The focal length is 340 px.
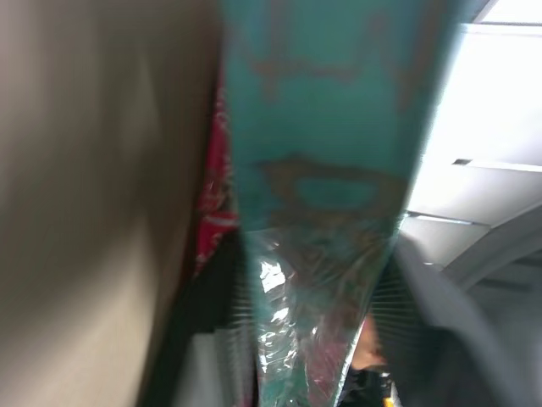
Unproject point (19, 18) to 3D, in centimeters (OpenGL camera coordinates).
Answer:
(-3.1, 2.3, -4.1)

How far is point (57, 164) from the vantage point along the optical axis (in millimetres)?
52

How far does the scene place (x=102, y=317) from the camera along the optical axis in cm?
7.3

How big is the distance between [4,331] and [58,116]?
3.5 cm

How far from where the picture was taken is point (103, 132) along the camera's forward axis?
0.198ft

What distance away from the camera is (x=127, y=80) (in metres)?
0.062

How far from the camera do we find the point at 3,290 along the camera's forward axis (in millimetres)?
52

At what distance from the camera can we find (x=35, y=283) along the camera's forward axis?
0.059 m

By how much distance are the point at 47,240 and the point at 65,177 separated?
0.57 inches

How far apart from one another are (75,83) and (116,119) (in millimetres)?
12

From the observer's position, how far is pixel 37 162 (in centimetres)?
4.9

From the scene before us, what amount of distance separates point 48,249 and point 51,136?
25 mm

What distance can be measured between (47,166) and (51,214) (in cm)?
1.2

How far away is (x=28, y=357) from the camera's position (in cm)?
5.6

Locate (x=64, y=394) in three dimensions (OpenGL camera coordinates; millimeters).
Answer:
(-42, -39, -68)

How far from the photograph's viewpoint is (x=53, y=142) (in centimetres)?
5.1

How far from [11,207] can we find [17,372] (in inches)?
1.15

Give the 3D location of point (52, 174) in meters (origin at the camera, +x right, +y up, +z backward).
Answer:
(-0.035, 0.005, -0.052)
